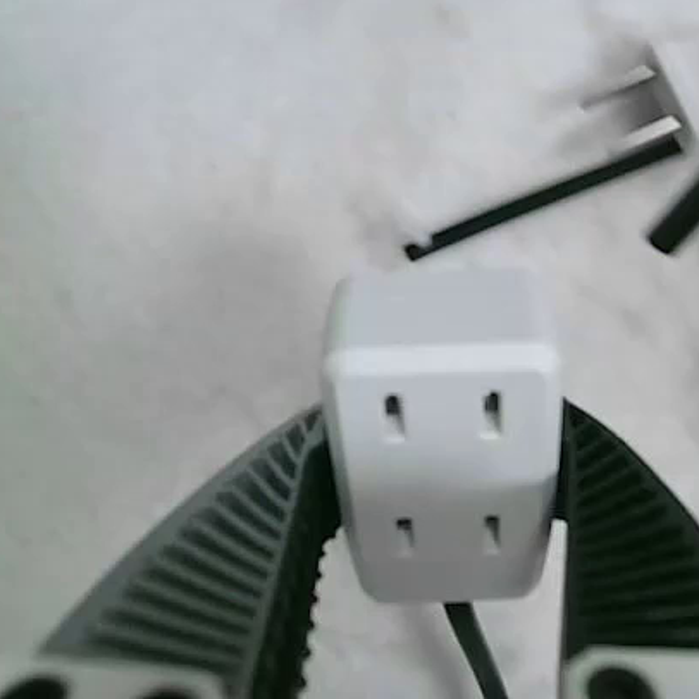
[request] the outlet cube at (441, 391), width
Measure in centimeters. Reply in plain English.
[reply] The true width of the outlet cube at (441, 391) is 3 centimeters.
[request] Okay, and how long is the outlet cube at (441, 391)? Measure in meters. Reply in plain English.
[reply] The object referred to as the outlet cube at (441, 391) is roughly 0.05 meters long.
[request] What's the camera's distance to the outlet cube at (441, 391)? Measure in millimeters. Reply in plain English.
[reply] The outlet cube at (441, 391) has a depth from the camera of 100 millimeters.
